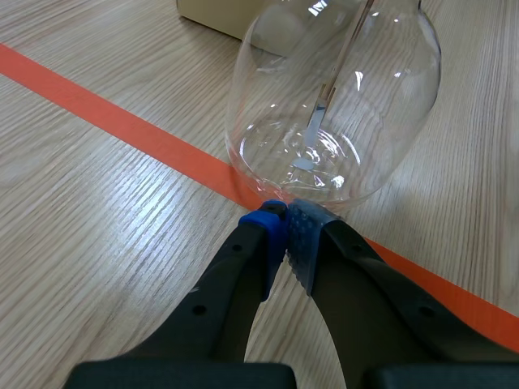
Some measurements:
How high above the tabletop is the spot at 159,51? Its height is 0.000 m.
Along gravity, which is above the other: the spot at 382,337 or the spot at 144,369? It's the spot at 144,369.
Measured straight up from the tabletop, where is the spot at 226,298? It's 0.075 m up.
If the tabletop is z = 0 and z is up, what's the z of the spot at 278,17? Its height is 0.078 m.
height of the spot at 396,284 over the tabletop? It's 0.079 m up.
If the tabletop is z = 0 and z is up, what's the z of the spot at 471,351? It's 0.091 m up.
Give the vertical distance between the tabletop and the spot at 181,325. It's 0.078 m up.
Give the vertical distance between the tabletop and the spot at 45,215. Its height is 0.000 m.
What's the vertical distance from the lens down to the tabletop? The camera is at 0.145 m.
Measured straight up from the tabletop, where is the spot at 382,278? Its height is 0.077 m.
